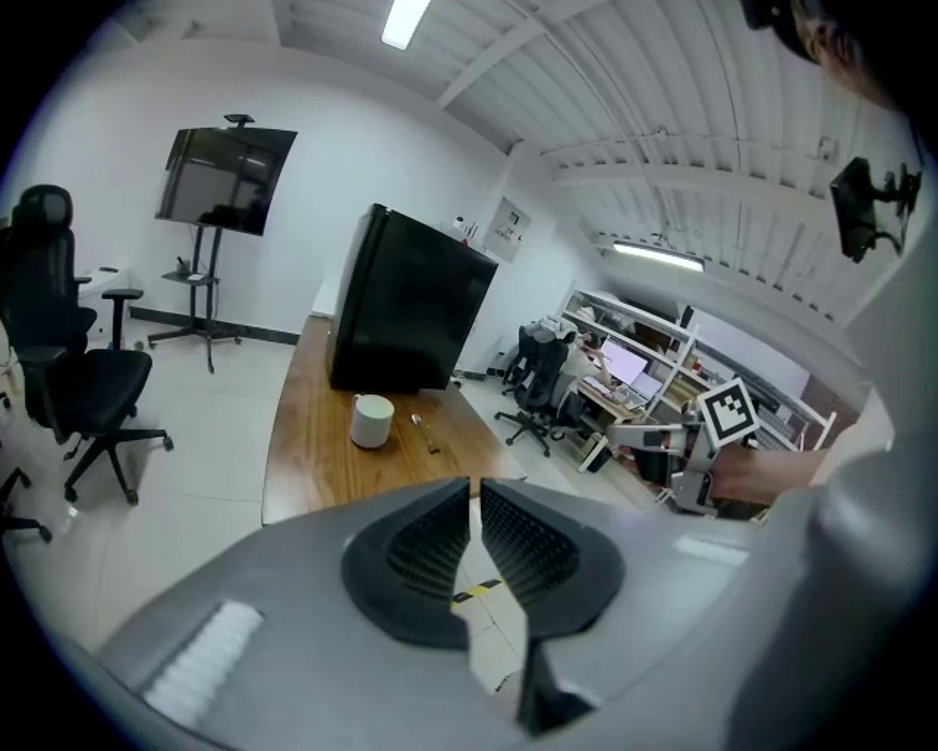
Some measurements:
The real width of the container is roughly 0.08 m.
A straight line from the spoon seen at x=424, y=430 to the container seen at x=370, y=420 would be 0.19 m long.
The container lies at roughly 0.41 m from the camera.
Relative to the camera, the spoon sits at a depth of 0.58 m.
